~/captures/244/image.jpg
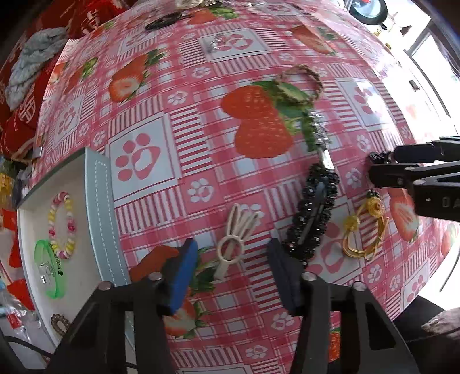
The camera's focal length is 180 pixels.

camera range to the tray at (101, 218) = 0.110 meters
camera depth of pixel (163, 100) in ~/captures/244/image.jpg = 0.146 meters
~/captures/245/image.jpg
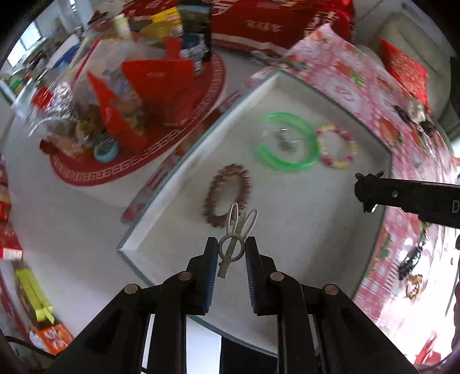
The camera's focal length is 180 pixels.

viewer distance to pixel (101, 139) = 0.373 meters
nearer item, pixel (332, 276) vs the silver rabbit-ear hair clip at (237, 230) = the silver rabbit-ear hair clip at (237, 230)
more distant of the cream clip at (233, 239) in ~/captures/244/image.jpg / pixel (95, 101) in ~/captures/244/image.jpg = pixel (95, 101) in ~/captures/244/image.jpg
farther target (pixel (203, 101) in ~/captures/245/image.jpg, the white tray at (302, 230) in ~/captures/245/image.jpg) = pixel (203, 101) in ~/captures/245/image.jpg
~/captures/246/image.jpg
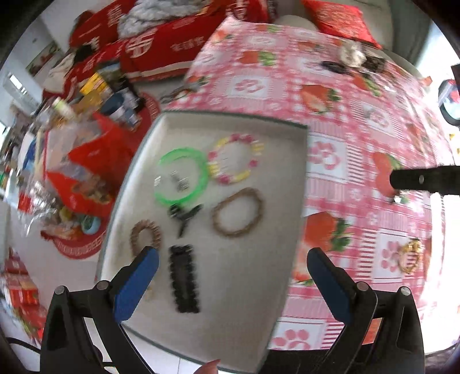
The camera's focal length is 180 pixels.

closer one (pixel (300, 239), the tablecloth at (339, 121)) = pixel (300, 239)
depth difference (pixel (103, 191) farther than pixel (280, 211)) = 0.217 meters
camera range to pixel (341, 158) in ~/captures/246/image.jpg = 0.210 meters
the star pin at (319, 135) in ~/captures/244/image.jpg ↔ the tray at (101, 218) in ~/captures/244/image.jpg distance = 0.187 meters
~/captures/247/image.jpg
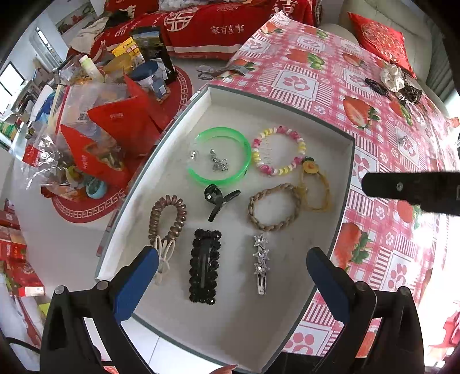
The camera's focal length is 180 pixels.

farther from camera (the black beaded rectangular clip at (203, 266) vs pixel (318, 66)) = pixel (318, 66)
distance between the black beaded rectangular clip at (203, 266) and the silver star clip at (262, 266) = 0.059 meters
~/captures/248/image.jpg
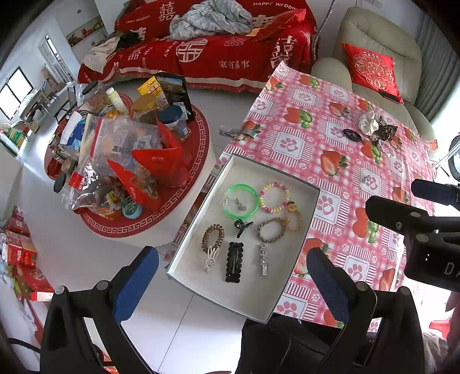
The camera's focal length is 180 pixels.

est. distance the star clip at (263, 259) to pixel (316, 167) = 0.258 meters
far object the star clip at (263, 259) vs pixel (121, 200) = pixel (121, 200)
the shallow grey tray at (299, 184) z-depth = 0.368 meters
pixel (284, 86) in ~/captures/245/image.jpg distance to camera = 0.215 meters
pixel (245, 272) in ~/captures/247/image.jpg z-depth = 0.170 meters
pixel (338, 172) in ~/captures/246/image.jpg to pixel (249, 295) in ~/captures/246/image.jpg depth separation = 0.036 meters
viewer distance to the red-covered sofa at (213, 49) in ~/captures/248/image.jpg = 0.937 meters
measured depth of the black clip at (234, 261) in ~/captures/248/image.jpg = 0.323 meters
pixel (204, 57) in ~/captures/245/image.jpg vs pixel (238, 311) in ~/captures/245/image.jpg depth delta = 0.347 meters
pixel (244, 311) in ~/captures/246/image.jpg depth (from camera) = 0.164 meters
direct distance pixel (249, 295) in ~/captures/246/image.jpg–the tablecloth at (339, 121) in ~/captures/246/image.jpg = 0.282 meters
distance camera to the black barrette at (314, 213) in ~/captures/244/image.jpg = 0.119 meters
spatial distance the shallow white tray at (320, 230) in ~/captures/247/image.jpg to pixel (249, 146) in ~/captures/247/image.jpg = 0.125 meters
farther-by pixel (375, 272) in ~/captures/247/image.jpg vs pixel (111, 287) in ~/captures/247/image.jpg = 0.097 meters
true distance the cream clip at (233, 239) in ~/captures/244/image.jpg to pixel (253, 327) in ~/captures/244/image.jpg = 0.079 meters
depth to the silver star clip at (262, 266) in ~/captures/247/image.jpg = 0.168 meters
